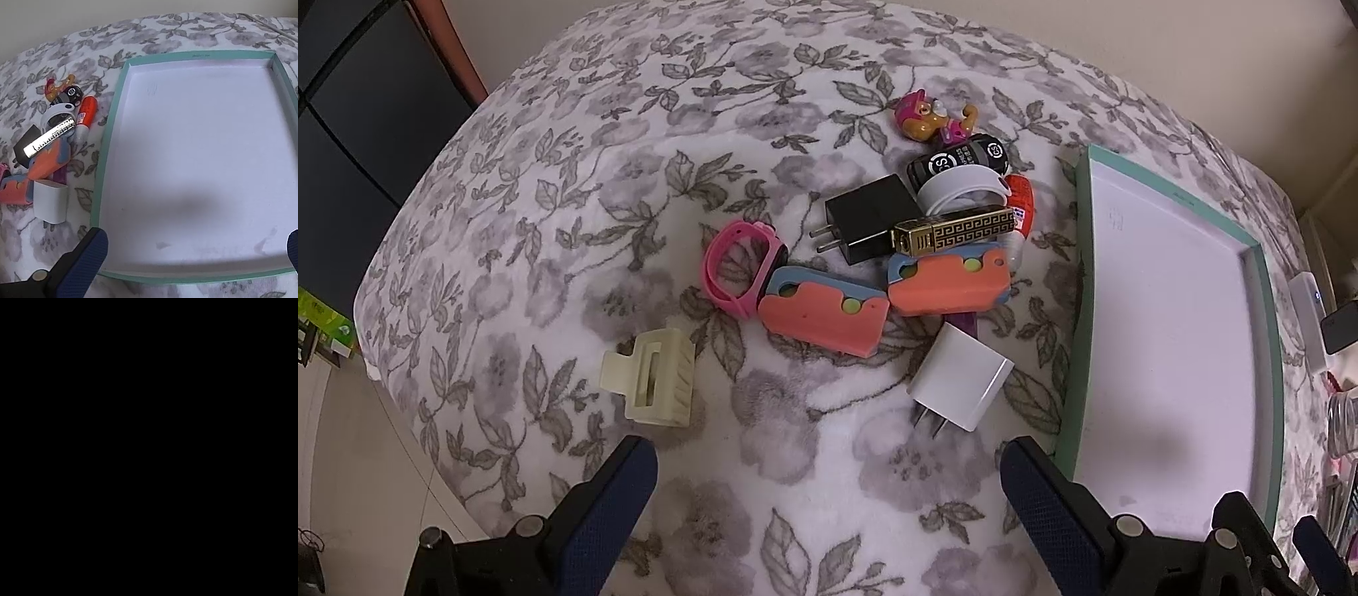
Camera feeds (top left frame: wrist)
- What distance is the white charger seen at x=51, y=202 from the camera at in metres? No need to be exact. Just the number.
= 0.22
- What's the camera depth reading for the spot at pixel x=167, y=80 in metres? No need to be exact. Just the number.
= 0.32
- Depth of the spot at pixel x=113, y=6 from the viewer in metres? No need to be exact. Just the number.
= 0.47
